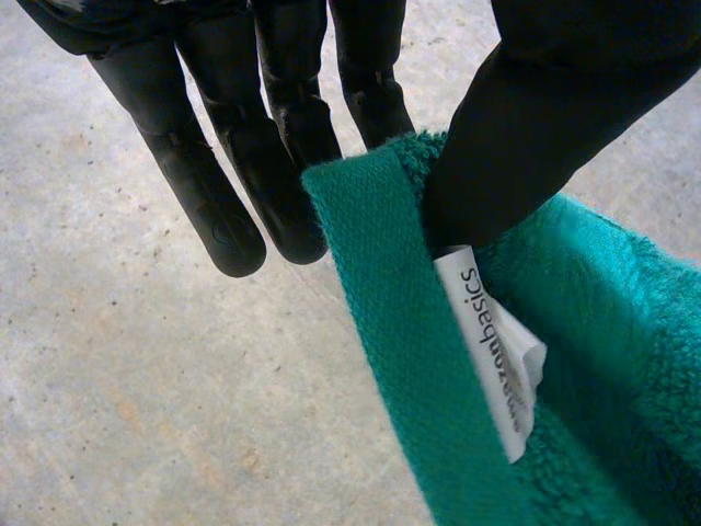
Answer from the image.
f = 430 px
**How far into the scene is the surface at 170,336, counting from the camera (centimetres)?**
68.7 centimetres.

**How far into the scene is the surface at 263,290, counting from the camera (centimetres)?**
72.3 centimetres.

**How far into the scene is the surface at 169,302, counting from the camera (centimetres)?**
70.2 centimetres.

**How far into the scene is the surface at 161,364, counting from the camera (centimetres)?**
67.4 centimetres.

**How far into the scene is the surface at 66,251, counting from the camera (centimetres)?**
70.8 centimetres.

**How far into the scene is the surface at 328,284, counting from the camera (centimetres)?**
73.9 centimetres.

